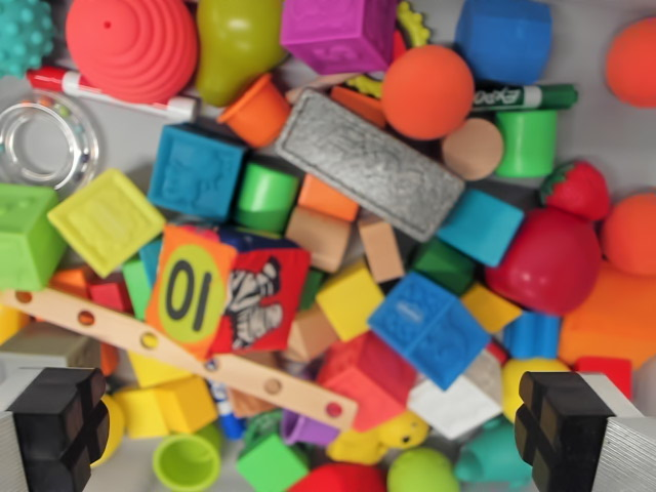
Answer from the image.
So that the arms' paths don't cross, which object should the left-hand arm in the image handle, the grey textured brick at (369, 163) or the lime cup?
the lime cup
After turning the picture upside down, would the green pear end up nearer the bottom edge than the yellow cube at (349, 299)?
yes
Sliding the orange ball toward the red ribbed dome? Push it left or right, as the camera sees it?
left
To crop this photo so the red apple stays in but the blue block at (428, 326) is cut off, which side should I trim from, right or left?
left
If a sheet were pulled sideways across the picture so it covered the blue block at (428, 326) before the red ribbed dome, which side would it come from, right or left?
right
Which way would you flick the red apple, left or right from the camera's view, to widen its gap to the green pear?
right
